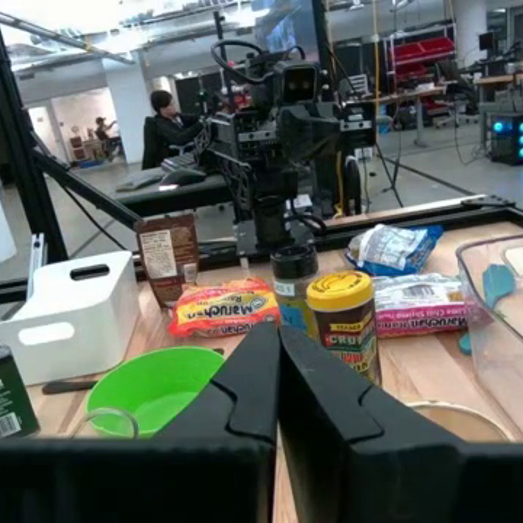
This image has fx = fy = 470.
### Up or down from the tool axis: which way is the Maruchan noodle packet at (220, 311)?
down

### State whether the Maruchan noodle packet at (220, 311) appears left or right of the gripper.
left

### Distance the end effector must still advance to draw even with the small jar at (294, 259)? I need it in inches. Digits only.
12.5

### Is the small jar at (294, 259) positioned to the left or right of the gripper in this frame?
right

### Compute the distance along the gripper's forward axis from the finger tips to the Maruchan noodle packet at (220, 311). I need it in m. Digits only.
0.397

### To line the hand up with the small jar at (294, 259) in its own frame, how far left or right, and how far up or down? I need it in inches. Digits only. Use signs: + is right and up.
1.7, -3.7

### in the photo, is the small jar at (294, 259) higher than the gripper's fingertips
yes

